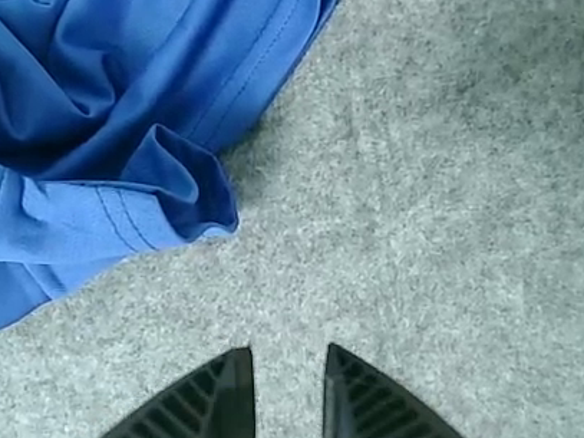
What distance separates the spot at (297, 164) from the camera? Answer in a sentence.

The depth of the spot at (297, 164) is 25.3 cm.

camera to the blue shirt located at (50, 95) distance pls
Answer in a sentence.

Looking through the camera, the blue shirt located at (50, 95) is about 24.3 cm away.

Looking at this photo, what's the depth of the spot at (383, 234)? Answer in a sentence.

The depth of the spot at (383, 234) is 24.5 cm.

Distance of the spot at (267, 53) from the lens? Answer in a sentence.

In camera coordinates, the spot at (267, 53) has a depth of 24.8 cm.

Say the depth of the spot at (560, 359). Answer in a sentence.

The spot at (560, 359) lies at roughly 23.0 cm from the camera.

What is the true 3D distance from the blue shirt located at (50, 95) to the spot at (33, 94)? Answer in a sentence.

Between the blue shirt located at (50, 95) and the spot at (33, 94), the distance is 0.6 cm.

